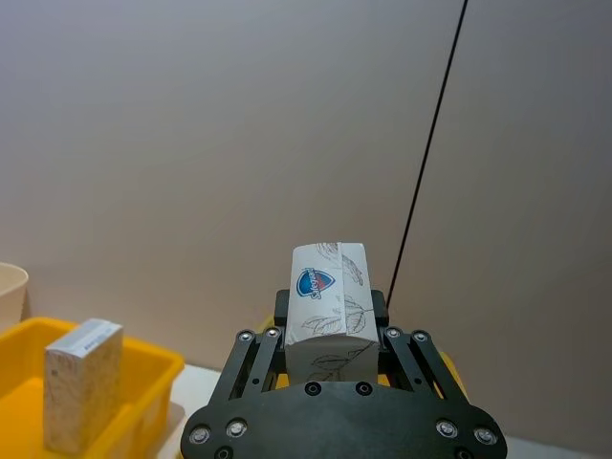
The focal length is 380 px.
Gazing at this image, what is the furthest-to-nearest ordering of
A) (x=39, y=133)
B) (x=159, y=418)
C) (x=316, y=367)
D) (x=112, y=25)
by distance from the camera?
(x=39, y=133)
(x=112, y=25)
(x=159, y=418)
(x=316, y=367)

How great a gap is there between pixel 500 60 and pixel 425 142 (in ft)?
0.38

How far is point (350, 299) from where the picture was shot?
5.77 inches

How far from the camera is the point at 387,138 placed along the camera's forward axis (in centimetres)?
42.8

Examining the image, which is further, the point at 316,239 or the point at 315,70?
the point at 316,239

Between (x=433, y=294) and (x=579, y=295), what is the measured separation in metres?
0.17

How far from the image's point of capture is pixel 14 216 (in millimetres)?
479

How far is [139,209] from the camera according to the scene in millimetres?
464

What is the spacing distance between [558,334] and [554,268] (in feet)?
0.28

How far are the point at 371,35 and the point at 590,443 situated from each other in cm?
57.0

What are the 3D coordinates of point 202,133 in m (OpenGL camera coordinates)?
(-0.124, 0.113, -0.440)

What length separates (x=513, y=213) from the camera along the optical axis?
43.1 centimetres

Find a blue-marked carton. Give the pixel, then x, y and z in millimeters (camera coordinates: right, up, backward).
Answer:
(327,301), at (8, -28, -146)

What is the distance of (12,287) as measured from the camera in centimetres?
44.1

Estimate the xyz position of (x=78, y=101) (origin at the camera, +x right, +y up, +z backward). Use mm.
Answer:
(-272, 152, -443)

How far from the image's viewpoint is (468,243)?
442 mm

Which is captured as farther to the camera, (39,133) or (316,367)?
(39,133)

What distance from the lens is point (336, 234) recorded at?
45.4cm
